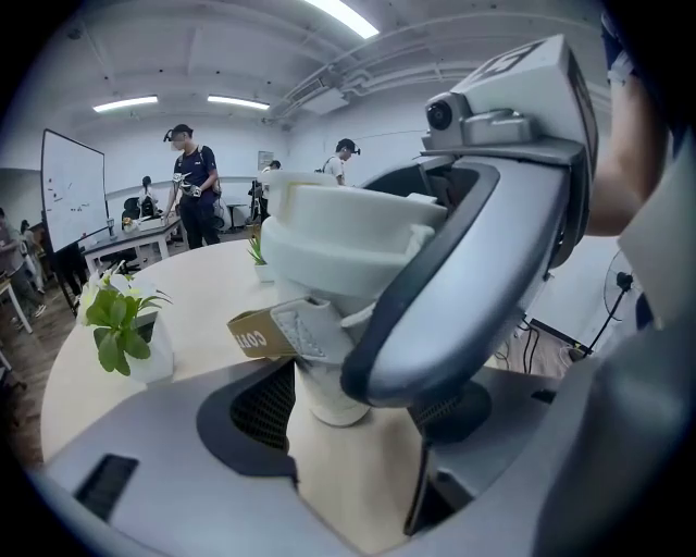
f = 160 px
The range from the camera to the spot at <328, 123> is 284.8 cm.
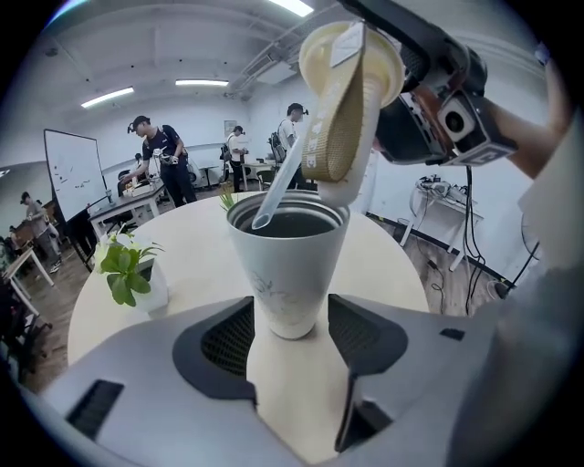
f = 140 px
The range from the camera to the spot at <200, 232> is 39.6 cm.
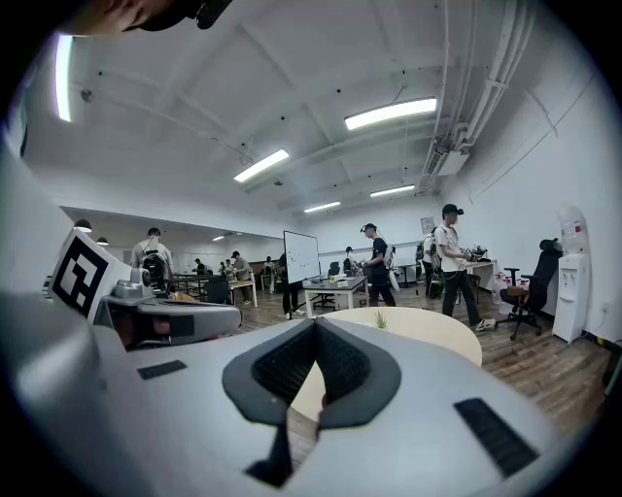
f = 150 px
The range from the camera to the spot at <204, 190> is 276.0 cm.
